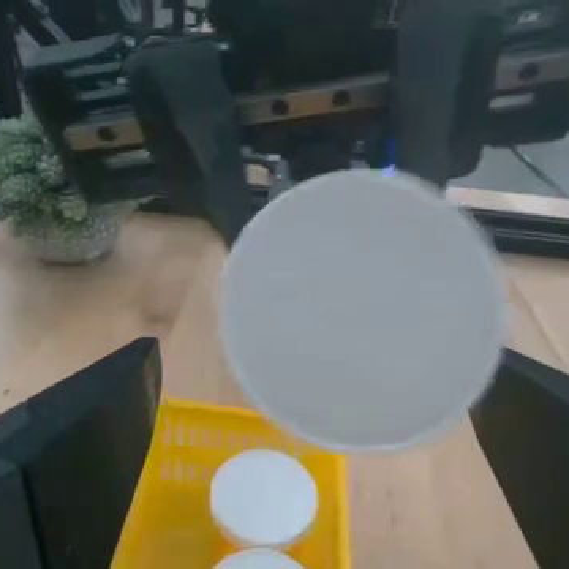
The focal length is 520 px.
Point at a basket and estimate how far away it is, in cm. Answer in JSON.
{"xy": [171, 539], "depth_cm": 25.9}
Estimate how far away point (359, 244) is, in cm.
7.0
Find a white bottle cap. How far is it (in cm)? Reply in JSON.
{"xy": [365, 297], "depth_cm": 7.0}
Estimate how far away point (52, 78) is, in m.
0.175
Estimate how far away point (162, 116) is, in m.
0.150
